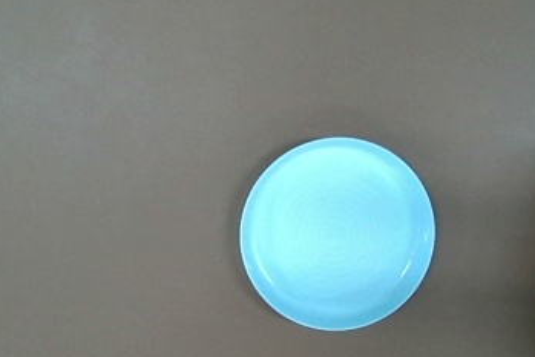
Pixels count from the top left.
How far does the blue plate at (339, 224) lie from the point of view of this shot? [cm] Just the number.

57.8

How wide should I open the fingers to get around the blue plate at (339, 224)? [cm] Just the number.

18.5

